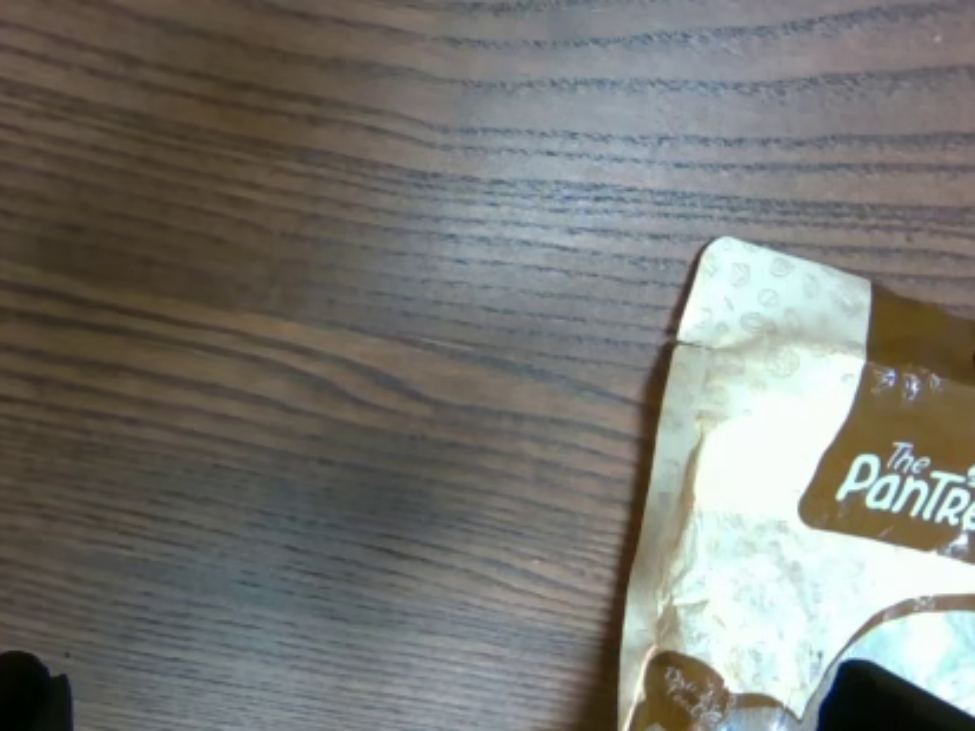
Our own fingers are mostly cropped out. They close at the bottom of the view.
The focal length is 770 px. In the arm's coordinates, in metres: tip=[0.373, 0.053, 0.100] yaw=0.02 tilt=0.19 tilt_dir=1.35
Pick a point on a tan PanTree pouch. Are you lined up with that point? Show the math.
Tan PanTree pouch: pixel (912, 509)
Where the gripper would land: (400, 447)
Error right in the picture ≈ 0.131 m
Error up in the picture ≈ -0.014 m
Picture right, in the arm's axes = (cos(yaw), sin(yaw)) = (cos(0.02), sin(0.02)) = (1.000, 0.020)
Picture up, in the arm's axes = (-sin(yaw), cos(yaw)) = (-0.020, 1.000)
Move = error right * picture right + error up * picture up = 0.131 * (1.000, 0.020) + (-0.014) * (-0.020, 1.000) = (0.131, -0.011) m
Goal = tip + move = (0.373, 0.053) + (0.131, -0.011) = (0.504, 0.042) m
Distance to move = sqrt(0.131^2 + (-0.011)^2) = 0.131 m
Lined up (within 0.02 m)? 0.131 >= 0.02, so no
